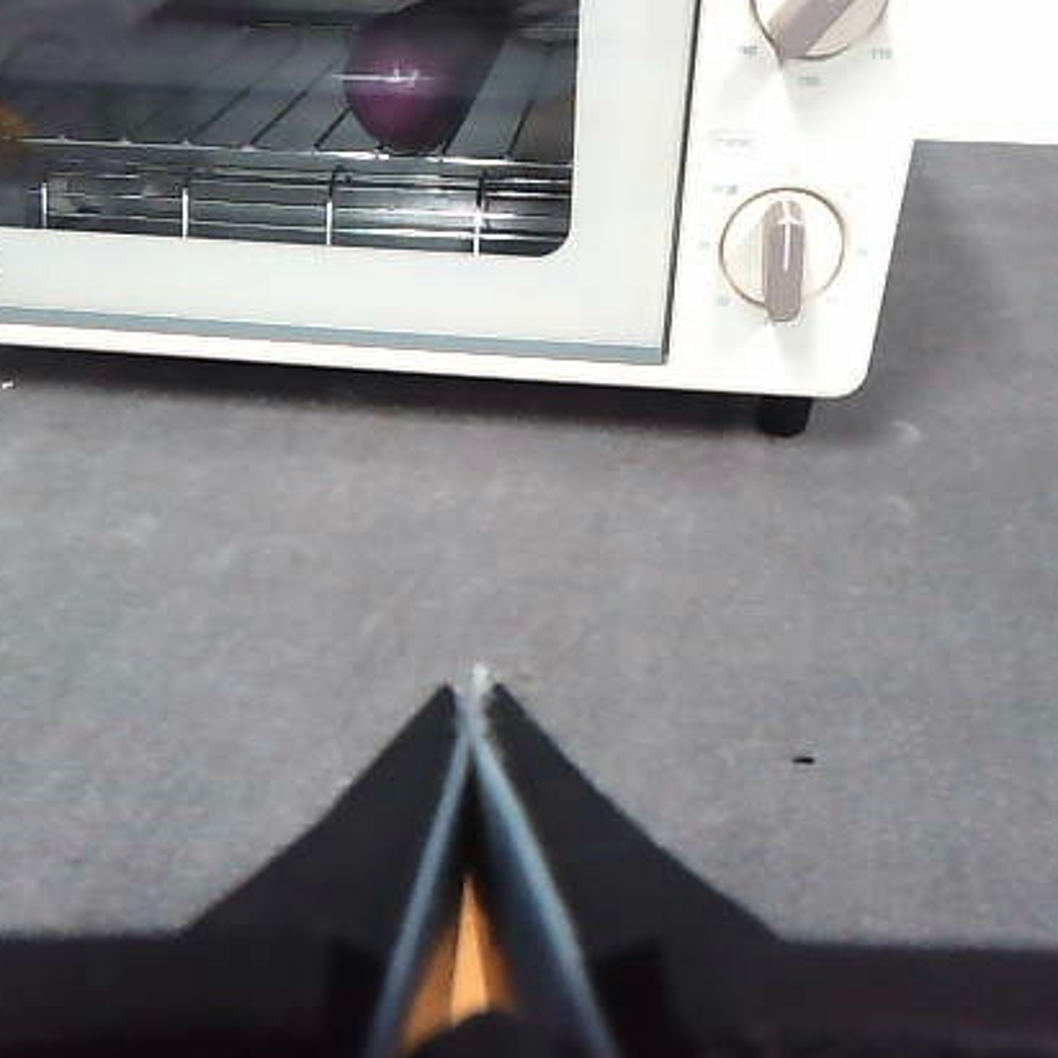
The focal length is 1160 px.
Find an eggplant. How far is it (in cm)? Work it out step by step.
Location: (418, 65)
Opposite edges: (360, 31), (478, 93)
Size in pixels = √((478 − 360)² + (93 − 31)²) = 133 px
Physical size ≈ 3.9 cm
Depth = focal length × physical size ÷ size in pixels = 1160 × 3.9 ÷ 133 = 34.0 cm
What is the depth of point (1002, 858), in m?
0.261
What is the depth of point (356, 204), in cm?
37.5
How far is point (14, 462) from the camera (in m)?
0.397
